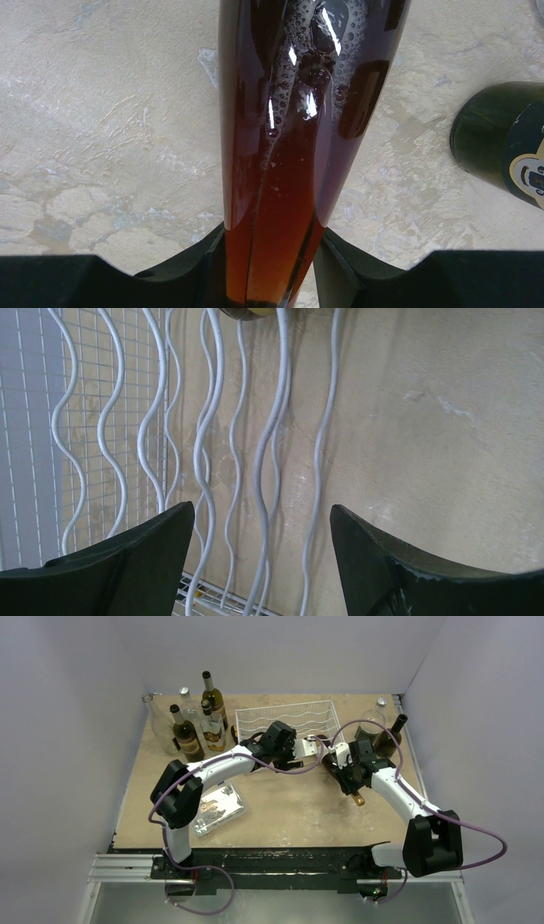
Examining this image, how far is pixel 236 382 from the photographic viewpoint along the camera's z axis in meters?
0.259

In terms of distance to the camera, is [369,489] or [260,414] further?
[260,414]

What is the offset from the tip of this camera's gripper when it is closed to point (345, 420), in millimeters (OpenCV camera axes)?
(64, -59, 73)

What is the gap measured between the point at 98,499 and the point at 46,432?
0.127 meters

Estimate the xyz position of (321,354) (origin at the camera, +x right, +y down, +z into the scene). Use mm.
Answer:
(38, -87, 221)

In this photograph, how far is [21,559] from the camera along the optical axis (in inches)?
16.79

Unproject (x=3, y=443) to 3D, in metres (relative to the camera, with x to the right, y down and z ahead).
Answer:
(-0.360, -0.027, 0.363)

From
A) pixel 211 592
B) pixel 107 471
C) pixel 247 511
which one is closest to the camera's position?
pixel 247 511

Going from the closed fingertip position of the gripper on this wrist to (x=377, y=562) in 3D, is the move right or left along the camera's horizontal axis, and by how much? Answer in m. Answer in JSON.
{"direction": "right", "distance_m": 0.037}

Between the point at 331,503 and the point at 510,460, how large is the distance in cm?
12.7

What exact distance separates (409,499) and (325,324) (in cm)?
15.0

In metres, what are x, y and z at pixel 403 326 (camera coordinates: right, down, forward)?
(0.090, -0.096, 0.194)

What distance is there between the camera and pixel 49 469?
420mm

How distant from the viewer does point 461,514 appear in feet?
0.643

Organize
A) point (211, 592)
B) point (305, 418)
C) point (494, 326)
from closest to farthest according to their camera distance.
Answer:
point (494, 326) < point (305, 418) < point (211, 592)

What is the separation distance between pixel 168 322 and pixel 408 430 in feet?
0.830

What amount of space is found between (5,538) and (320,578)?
459 mm

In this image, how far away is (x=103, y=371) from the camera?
1.131ft

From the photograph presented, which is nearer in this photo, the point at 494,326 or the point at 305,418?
the point at 494,326

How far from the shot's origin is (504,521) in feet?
0.608

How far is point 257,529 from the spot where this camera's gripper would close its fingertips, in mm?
134

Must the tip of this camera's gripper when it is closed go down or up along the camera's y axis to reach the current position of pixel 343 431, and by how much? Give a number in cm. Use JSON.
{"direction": "up", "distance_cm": 5.0}

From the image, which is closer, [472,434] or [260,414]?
[472,434]

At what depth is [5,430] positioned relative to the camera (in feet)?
1.179

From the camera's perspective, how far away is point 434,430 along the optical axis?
0.195 metres

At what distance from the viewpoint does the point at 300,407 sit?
236 mm
